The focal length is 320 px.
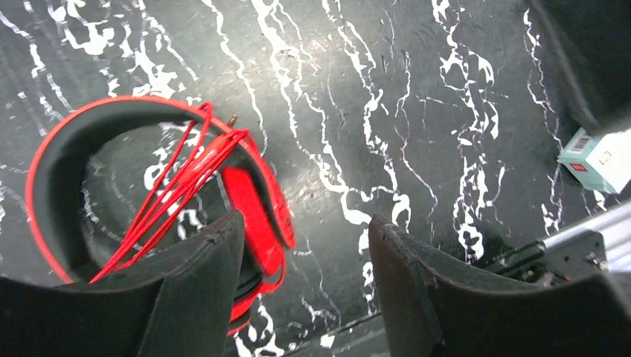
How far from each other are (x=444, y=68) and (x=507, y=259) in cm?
21.4

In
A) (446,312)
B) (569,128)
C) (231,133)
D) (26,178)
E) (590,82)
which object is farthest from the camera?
(569,128)

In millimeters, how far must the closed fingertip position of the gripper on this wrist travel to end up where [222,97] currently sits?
160

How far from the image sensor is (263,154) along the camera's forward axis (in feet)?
0.915

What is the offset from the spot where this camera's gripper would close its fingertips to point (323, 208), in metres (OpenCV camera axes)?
(0.015, 0.007, 0.148)

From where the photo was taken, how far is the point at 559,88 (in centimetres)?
31.9

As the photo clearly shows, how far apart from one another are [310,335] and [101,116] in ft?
0.869

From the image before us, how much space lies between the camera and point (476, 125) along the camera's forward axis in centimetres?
31.0

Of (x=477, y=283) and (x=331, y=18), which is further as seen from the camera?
(x=331, y=18)

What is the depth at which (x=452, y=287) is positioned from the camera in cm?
6.7

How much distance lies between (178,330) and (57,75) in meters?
0.255

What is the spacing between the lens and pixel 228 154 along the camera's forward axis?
22.8cm

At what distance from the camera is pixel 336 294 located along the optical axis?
316 millimetres

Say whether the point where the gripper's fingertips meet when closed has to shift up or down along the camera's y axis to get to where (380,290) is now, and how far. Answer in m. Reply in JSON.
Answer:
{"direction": "down", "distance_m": 0.026}

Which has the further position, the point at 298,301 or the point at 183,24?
the point at 298,301

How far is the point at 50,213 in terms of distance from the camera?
22.7cm

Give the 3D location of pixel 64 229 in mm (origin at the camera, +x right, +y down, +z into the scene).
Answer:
(-182, 35, 235)

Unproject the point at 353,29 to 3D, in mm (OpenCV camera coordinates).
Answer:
(37, -130, 273)

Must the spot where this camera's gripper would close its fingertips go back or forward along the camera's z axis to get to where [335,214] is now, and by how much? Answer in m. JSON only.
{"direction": "forward", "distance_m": 0.152}

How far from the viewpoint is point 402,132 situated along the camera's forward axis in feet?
0.977

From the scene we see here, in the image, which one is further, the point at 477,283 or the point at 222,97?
the point at 222,97

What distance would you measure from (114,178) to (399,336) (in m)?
0.251

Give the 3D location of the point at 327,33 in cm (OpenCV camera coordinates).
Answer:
(1.5, -12.5, 27.0)

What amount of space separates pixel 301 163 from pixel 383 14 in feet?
0.481

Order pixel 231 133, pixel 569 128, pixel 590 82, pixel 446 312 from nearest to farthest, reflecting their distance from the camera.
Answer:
pixel 446 312, pixel 231 133, pixel 590 82, pixel 569 128

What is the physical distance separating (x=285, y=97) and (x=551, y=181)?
293 mm

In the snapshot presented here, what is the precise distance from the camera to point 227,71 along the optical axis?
0.858 ft
